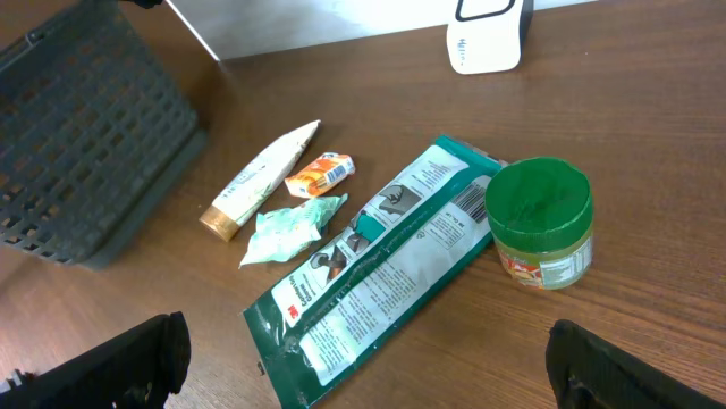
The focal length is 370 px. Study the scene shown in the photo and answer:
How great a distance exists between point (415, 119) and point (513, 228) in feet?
0.926

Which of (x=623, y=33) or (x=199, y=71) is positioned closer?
(x=623, y=33)

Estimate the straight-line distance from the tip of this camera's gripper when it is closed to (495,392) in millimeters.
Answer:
215

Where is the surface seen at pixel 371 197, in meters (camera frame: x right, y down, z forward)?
(0.014, -0.008, 0.435)

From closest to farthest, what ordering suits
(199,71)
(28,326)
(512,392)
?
(512,392) → (28,326) → (199,71)

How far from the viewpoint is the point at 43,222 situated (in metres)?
0.521

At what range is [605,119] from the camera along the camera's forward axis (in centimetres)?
36.1

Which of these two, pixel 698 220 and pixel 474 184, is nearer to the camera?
pixel 698 220

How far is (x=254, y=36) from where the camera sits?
2.909 ft

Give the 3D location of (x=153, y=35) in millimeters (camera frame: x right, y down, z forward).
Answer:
(-519, -422, 919)

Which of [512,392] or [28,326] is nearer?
[512,392]

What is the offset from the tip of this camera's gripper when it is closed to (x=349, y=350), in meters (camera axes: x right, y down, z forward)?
(-0.008, 0.092, 0.222)

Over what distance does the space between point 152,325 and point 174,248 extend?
1.709ft

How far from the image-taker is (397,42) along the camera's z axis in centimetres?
64.5

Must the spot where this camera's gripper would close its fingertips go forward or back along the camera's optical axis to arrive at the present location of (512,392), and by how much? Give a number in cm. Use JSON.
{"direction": "forward", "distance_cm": 16.1}

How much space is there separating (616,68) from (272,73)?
0.642m

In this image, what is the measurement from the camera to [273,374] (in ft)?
1.106

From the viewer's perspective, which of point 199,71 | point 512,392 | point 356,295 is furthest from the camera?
point 199,71

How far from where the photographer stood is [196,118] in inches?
28.04

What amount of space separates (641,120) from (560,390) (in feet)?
1.166

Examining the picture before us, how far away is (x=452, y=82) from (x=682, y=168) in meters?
0.284

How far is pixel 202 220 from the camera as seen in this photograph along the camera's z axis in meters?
0.478

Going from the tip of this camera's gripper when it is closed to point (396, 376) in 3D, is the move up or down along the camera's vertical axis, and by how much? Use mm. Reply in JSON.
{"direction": "down", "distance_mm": 105}

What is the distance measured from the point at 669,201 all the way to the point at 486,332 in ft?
0.584

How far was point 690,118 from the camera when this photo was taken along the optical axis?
32.3 cm

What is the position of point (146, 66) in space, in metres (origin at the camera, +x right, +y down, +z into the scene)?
(-0.359, -0.231, 0.615)

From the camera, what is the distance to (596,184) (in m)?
0.323
